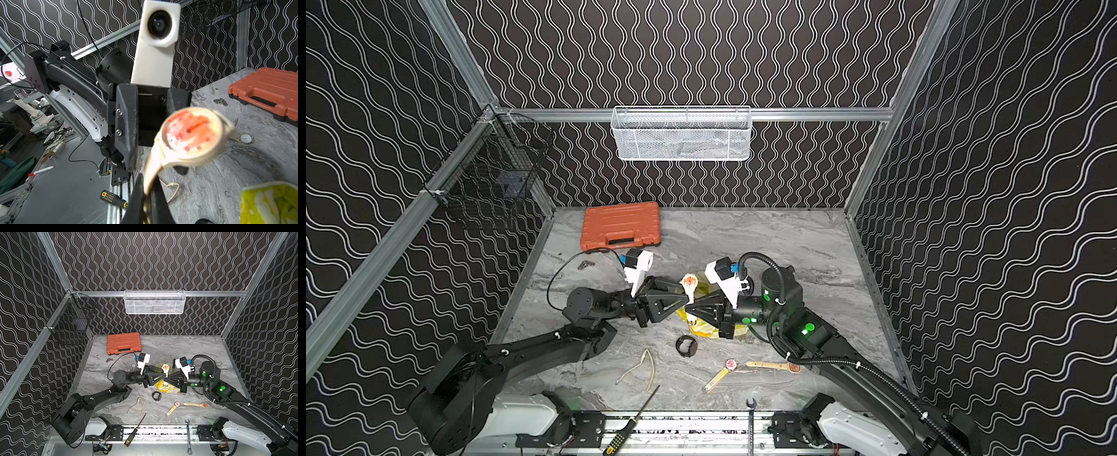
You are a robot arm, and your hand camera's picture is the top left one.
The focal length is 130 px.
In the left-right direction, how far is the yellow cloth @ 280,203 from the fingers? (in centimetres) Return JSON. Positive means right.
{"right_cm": 27.7}
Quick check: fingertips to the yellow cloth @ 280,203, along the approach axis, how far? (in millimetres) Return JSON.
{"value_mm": 93}
